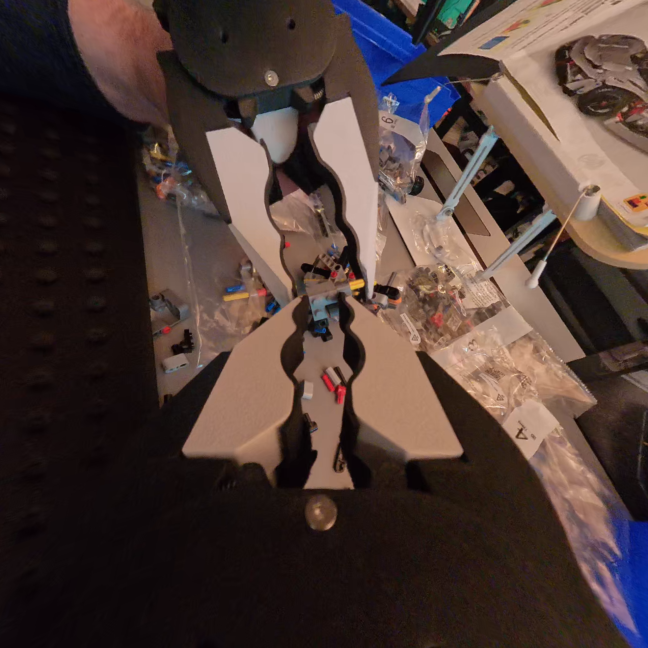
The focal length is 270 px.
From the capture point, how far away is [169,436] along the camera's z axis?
0.07 m

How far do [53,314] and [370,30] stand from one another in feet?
2.60

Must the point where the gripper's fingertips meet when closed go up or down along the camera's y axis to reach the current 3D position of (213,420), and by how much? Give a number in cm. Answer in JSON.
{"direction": "down", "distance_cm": 4.0}

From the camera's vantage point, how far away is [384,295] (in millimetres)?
228

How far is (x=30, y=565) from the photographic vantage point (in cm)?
11.4

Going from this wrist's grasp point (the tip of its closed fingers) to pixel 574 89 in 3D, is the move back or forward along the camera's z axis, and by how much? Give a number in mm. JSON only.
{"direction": "forward", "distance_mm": 124}

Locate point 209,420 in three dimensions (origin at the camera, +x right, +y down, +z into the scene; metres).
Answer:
(-0.029, 0.025, 0.070)

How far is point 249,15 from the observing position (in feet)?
0.38

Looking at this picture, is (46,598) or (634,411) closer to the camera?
(46,598)

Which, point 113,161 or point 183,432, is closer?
point 183,432

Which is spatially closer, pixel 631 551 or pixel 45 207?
pixel 45 207

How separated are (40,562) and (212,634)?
144 millimetres

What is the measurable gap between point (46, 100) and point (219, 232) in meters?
0.15

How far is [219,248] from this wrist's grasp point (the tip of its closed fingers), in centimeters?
15.1

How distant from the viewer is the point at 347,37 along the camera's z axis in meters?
0.13

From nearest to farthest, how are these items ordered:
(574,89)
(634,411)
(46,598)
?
(46,598) → (574,89) → (634,411)

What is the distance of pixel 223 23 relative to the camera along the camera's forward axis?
11.5 cm

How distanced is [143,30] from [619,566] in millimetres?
545

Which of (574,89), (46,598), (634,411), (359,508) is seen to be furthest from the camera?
(634,411)

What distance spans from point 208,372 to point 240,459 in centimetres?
3.2

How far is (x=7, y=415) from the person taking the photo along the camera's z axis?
0.430 ft

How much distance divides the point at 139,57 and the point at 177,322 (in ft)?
0.55

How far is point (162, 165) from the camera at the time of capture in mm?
256

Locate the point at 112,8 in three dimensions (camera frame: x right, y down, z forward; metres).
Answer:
(-0.127, -0.189, 0.163)

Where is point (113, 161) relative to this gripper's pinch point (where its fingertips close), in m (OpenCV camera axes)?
(-0.172, -0.118, 0.069)

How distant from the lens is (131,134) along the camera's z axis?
0.808 feet

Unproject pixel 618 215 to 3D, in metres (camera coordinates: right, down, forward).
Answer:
(0.253, -0.093, 0.233)
